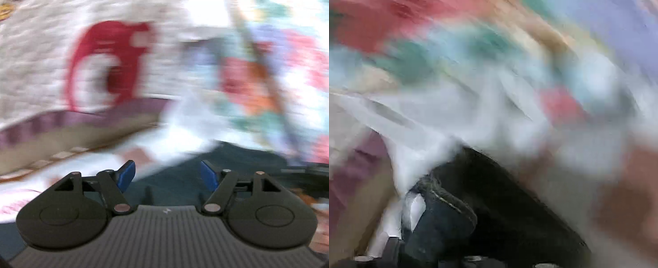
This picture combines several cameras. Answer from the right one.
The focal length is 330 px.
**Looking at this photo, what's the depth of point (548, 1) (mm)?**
241 mm

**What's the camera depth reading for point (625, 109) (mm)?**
233 mm

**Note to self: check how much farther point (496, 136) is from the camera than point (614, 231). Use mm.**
144 mm

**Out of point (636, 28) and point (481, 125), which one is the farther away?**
Point (481, 125)

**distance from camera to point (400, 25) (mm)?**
332 mm

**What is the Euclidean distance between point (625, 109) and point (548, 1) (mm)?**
98 mm

